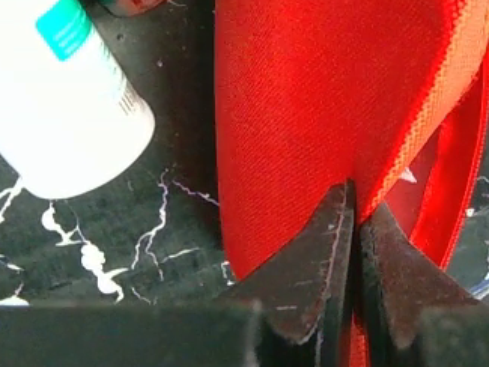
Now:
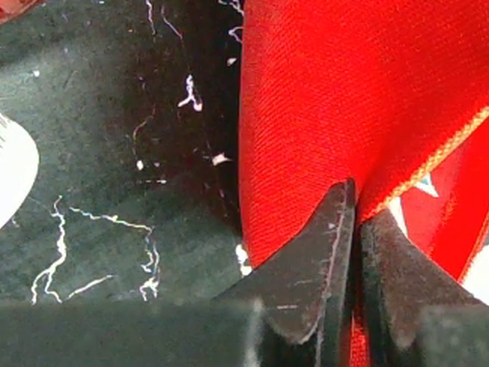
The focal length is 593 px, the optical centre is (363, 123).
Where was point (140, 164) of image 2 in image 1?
hidden
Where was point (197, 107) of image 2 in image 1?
hidden
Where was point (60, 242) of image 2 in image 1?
[162, 210]
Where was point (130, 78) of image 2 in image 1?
hidden
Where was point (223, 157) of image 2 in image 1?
hidden
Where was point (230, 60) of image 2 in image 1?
hidden
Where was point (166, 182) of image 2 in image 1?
hidden
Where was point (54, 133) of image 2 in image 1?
[167, 115]
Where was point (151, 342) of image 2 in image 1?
on the gripper
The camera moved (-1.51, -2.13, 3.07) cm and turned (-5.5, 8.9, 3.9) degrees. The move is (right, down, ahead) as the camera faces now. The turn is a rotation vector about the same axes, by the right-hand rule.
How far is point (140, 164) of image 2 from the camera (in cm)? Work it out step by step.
In image 1: hidden, so can't triangulate
Depth ≈ 21.5 cm
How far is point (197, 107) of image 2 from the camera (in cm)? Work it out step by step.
In image 1: hidden, so can't triangulate
Depth ≈ 22.1 cm
